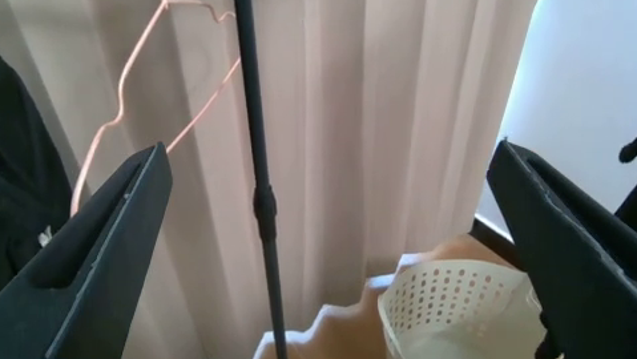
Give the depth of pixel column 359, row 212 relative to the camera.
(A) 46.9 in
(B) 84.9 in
A

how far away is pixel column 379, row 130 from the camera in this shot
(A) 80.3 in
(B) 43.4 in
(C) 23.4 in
B

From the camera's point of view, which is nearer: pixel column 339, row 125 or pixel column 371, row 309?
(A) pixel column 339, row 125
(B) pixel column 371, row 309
A

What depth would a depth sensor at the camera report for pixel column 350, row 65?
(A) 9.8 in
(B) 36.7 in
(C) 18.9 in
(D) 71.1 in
B

